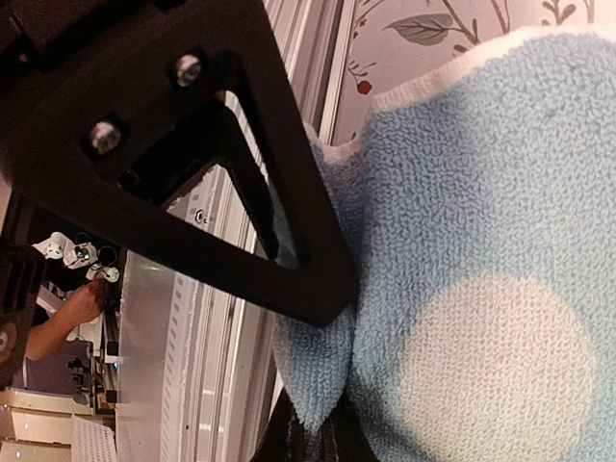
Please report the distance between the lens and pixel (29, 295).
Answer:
Approx. 8.9 centimetres
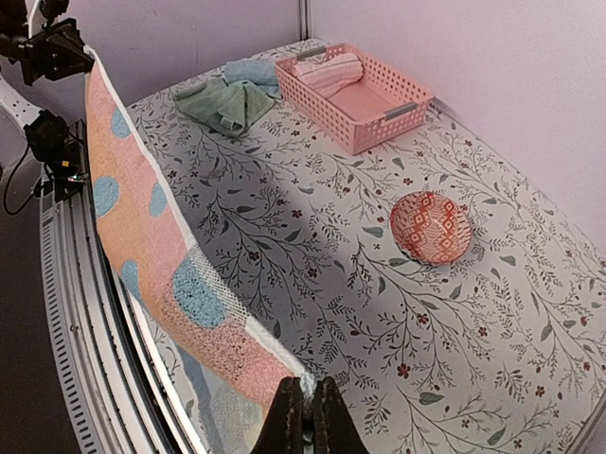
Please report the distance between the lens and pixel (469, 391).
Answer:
Approx. 33.2 centimetres
